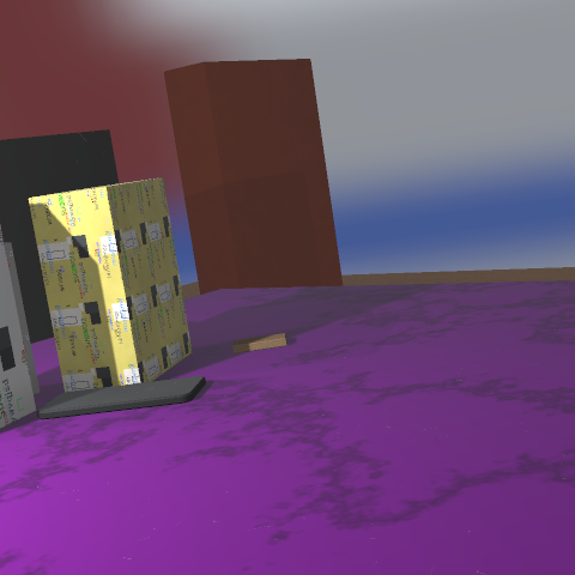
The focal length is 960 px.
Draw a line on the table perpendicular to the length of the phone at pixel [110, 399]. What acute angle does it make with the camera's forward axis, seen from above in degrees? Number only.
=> 8
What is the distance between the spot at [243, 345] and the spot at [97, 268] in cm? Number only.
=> 20
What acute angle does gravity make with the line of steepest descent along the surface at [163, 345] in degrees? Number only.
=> 0
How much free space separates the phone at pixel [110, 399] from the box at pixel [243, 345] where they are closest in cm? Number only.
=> 13
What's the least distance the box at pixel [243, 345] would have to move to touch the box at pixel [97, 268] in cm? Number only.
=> 5
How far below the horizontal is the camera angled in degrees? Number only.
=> 8
